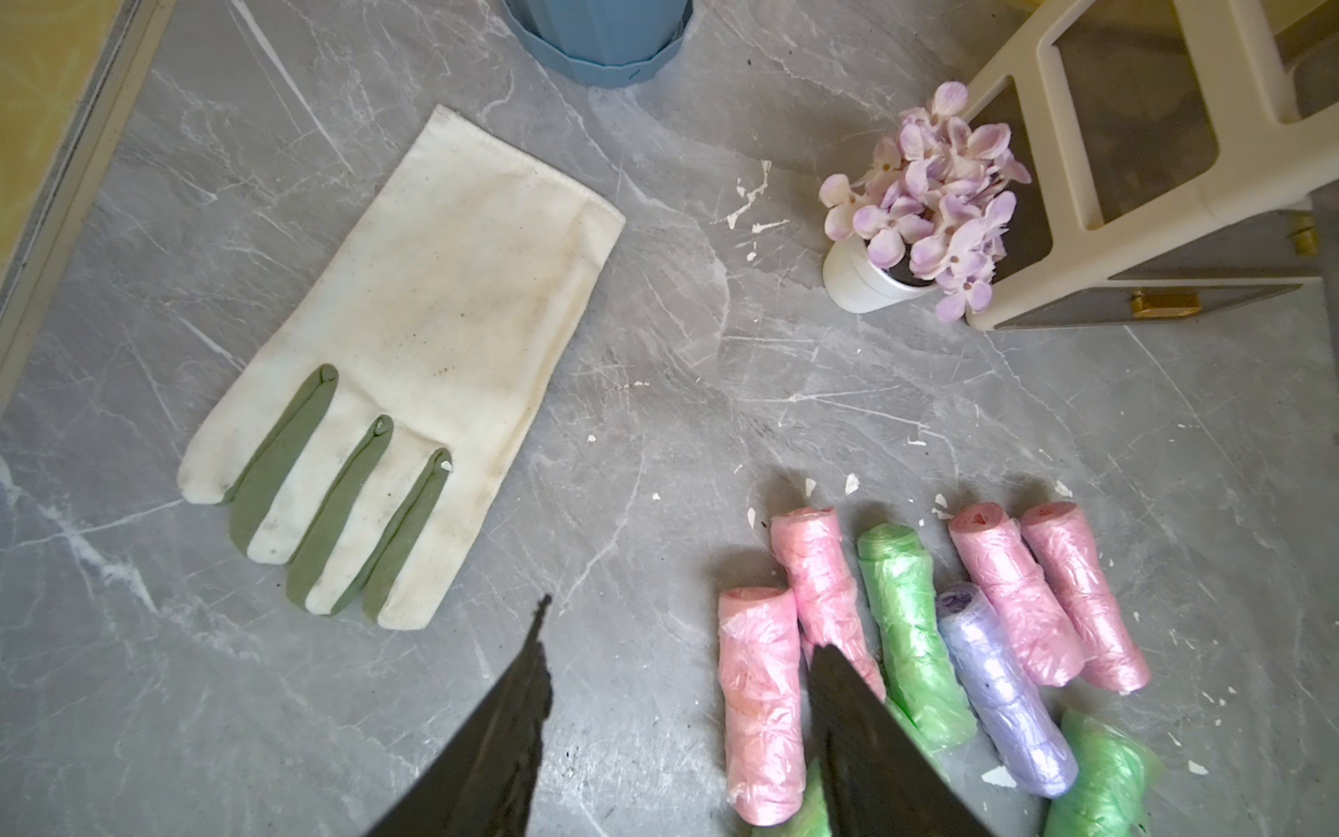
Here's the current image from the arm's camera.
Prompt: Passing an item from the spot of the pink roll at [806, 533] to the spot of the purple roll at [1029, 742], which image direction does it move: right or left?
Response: Right

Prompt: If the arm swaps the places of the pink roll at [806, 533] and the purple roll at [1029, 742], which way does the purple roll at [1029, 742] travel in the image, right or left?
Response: Left

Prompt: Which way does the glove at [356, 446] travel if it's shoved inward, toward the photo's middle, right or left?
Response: Right

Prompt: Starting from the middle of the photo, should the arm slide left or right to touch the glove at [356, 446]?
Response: Left

